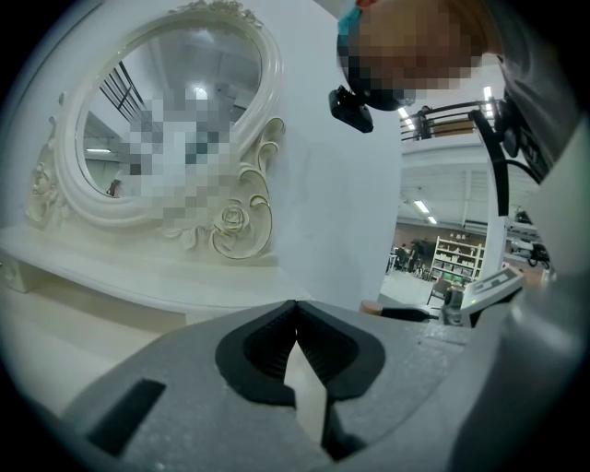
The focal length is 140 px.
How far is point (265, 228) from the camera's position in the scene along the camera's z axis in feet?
0.918

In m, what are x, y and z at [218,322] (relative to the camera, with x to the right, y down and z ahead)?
(-0.046, 0.051, 0.067)

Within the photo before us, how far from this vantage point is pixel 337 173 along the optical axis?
40.3 cm

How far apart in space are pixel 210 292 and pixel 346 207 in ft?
1.408

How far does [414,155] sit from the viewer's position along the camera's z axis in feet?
7.703

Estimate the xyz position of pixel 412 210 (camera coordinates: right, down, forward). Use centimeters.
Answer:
(408.6, -83.2, 403.8)

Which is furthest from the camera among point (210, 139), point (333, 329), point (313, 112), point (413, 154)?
point (413, 154)

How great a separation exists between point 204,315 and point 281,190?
28.7 cm

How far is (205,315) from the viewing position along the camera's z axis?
0.131 metres

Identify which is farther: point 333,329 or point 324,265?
point 324,265

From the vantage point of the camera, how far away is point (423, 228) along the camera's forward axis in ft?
13.086

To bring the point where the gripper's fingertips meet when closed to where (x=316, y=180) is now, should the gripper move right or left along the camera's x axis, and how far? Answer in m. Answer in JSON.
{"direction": "right", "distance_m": 0.048}

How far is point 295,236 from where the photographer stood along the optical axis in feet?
1.190

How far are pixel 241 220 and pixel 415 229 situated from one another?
5.995 metres

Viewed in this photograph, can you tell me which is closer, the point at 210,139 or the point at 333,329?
the point at 333,329

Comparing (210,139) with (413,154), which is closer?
(210,139)

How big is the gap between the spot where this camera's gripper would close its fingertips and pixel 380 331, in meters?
0.064

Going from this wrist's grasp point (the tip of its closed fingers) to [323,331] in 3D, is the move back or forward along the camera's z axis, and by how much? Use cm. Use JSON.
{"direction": "back", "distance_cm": 3.7}

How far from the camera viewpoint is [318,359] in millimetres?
75

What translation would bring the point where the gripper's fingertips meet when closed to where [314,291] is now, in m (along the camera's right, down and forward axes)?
(0.052, 0.133, 0.318)

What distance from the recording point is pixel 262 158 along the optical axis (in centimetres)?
25.6

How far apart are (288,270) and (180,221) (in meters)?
0.273

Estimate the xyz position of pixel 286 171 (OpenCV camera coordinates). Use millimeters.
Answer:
(-24, -152, 321)

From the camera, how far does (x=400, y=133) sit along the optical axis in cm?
62.1

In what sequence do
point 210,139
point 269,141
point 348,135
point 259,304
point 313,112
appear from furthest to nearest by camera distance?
point 348,135 → point 313,112 → point 269,141 → point 210,139 → point 259,304

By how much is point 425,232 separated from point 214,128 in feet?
19.893
